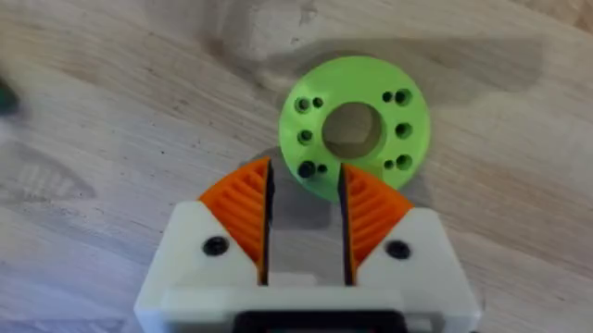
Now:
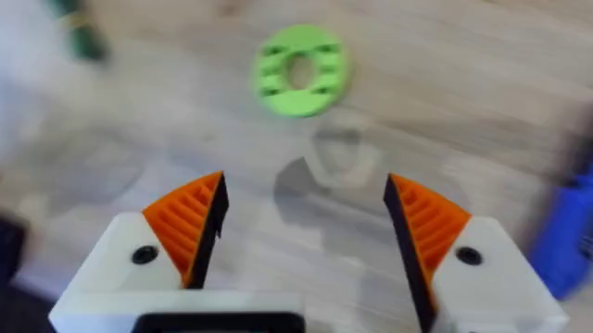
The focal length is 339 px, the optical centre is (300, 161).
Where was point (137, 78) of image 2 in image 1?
[86, 142]
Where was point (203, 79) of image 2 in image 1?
[194, 150]
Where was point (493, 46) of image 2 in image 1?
out of view
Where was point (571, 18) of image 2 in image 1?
out of view
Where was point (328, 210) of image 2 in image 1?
out of view
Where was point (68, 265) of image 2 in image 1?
out of view
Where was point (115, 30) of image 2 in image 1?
[45, 63]
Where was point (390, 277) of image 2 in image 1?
out of view
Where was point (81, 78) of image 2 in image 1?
out of view
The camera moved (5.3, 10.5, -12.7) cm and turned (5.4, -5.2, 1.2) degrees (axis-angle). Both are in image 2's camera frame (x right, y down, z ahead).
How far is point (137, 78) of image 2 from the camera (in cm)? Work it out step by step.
Same point in image 1: (86, 142)
Lens distortion: small
Corrected for the turn = (86, 142) rotated by (-5.4, 5.2, -1.2) degrees = (127, 178)
Disparity in y = 178 - 78 = 100 px
Pixels from centre = 178 - 161 = 17 px
Depth = (focal length * move down - pixels from centre * move ahead) / disparity = (339 * 10.5 - 17 * (-12.7)) / 100 = (3559.5 - (-215.9)) / 100 = 3775.4 / 100 = 37.8 cm
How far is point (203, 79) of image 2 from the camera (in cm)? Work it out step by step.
Same point in image 1: (194, 150)
Lens distortion: small
Corrected for the turn = (194, 150) rotated by (-5.4, 5.2, -1.2) degrees = (227, 184)
Disparity in y = 184 - 79 = 105 px
Pixels from centre = 184 - 161 = 23 px
Depth = (focal length * move down - pixels from centre * move ahead) / disparity = (339 * 10.5 - 23 * (-12.7)) / 105 = (3559.5 - (-292.1)) / 105 = 3851.6 / 105 = 36.7 cm
